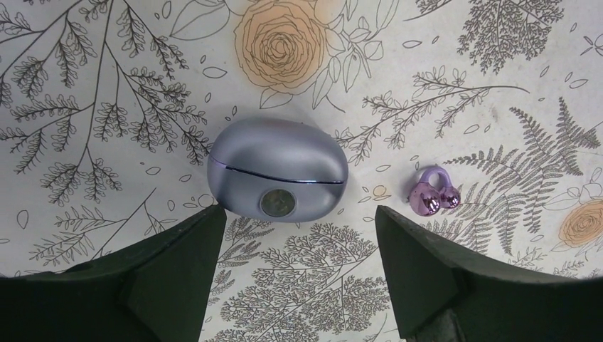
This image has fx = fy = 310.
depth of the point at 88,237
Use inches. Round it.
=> 6 in
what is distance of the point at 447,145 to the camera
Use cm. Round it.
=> 17 cm
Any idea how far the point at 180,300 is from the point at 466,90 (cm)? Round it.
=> 16 cm
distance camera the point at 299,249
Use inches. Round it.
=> 7 in
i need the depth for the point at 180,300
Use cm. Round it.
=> 10 cm
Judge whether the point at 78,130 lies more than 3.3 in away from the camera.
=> yep
